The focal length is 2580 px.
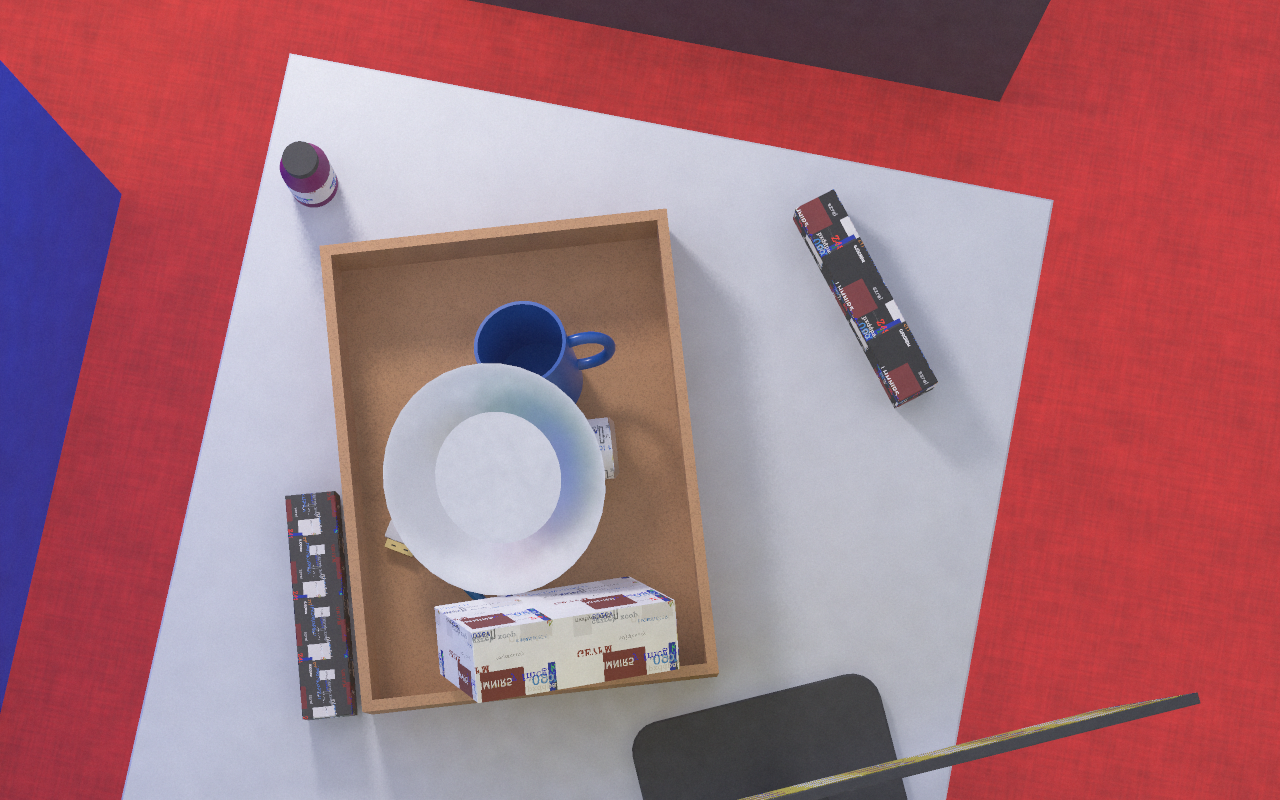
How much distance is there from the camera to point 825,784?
1804 mm

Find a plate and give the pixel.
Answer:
[494,479]

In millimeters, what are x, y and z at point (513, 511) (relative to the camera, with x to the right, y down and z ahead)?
(-107, 94, 2182)

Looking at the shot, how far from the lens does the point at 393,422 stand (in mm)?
2263

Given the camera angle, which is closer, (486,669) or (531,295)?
(486,669)

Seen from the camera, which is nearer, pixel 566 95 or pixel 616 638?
pixel 616 638

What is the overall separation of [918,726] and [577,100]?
1.239 metres

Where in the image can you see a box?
(321, 605)

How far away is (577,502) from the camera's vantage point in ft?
7.080

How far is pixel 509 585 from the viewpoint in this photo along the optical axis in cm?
217.7

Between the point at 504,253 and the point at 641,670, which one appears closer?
the point at 641,670

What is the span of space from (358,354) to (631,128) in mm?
316

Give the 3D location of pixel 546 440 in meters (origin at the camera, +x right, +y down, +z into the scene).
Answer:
(-0.079, 0.034, 2.167)

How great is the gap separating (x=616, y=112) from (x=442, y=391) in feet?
3.652

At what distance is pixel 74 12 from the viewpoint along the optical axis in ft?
10.650

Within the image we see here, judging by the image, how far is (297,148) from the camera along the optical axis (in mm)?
2204

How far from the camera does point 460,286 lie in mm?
2281

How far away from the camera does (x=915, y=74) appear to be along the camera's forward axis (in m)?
3.177

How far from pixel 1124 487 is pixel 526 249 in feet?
3.739
